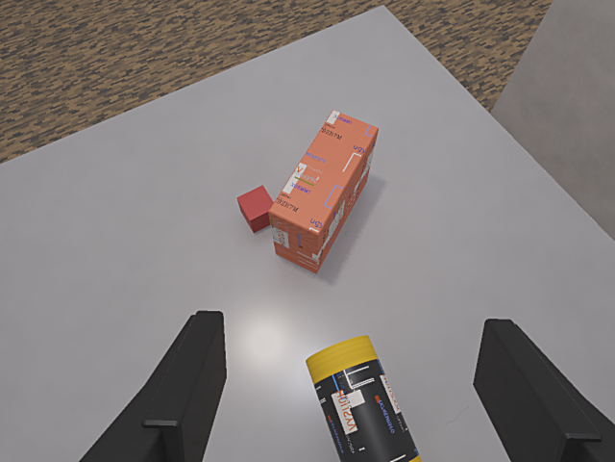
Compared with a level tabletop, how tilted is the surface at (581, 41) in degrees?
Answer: 90
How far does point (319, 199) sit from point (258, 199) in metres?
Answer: 0.069
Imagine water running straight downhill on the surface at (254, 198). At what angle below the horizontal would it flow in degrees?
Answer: 0
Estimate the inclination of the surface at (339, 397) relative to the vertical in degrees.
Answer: 59
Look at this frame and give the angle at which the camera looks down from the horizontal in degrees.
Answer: 64
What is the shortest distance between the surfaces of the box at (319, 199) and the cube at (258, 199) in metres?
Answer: 0.012
